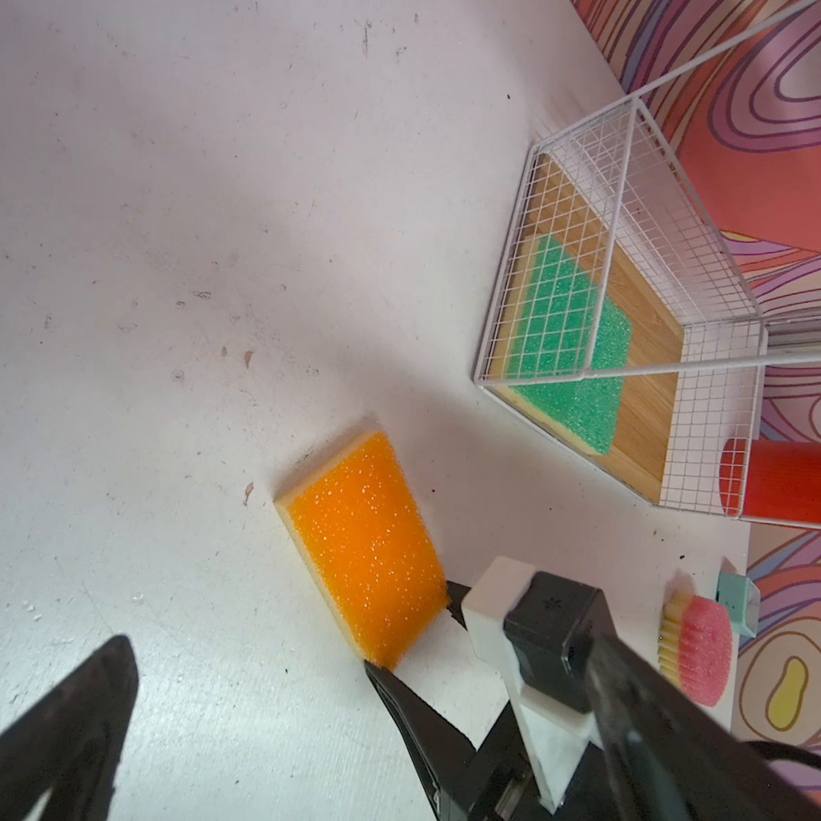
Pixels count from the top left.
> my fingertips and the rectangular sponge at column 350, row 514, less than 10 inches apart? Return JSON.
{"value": true}
